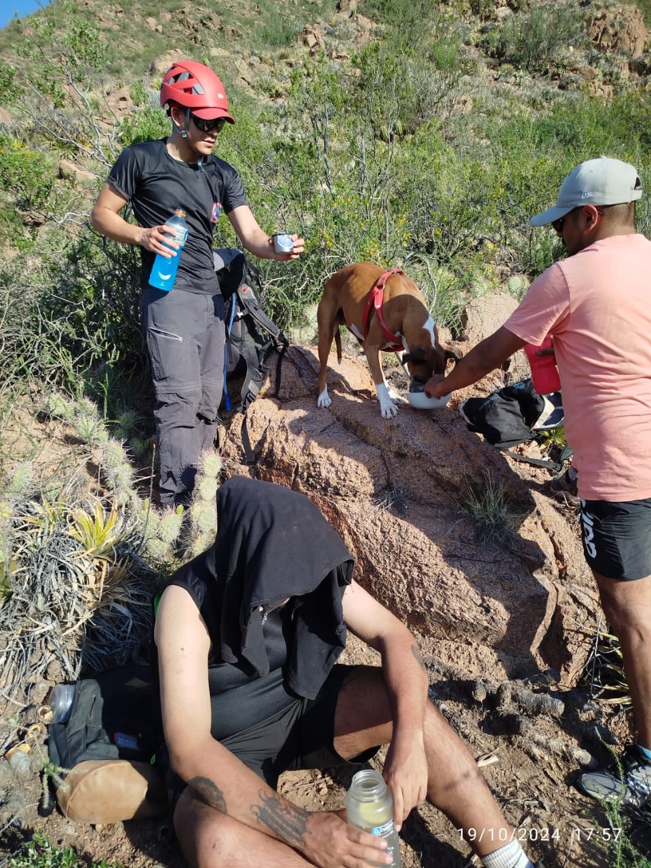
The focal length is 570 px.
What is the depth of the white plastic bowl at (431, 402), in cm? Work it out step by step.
Edge pixels: (406, 398), (449, 401)
Actual size ≈ 26.4 cm
Size in the image = √((449 − 406)² + (401 − 398)²) = 43 px
Depth = focal length × actual size ÷ size in the image = 570 × 26.4 ÷ 43 = 350.0 cm
